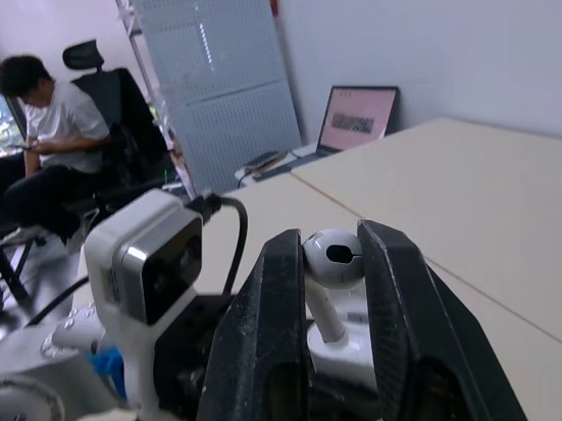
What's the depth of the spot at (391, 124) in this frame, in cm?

101.7 cm

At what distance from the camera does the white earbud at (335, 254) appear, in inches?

3.8 in

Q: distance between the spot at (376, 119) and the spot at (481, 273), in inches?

28.3 in

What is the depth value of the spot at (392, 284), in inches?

2.8 in

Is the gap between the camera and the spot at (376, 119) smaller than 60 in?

yes

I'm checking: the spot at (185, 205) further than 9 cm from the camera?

yes

